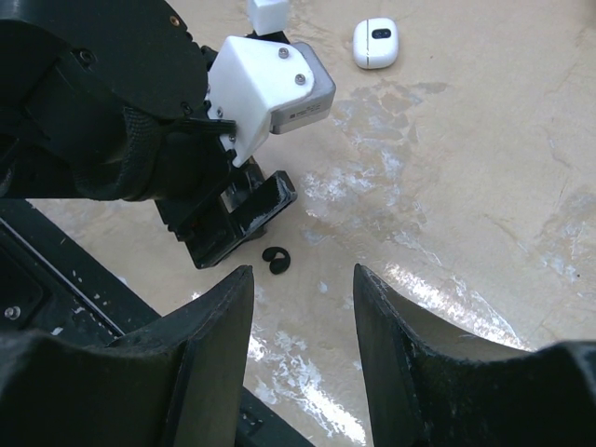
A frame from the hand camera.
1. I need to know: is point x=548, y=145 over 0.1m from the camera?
yes
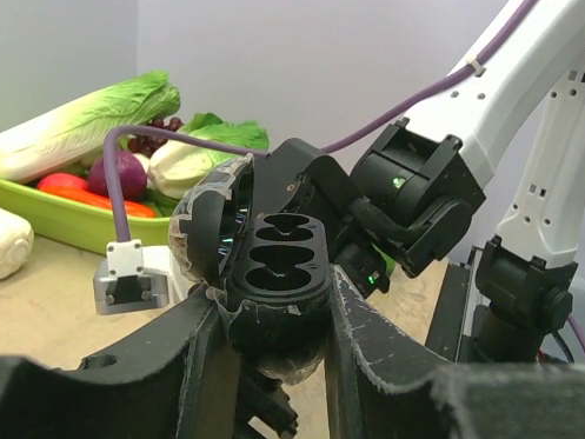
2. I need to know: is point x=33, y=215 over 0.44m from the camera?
yes
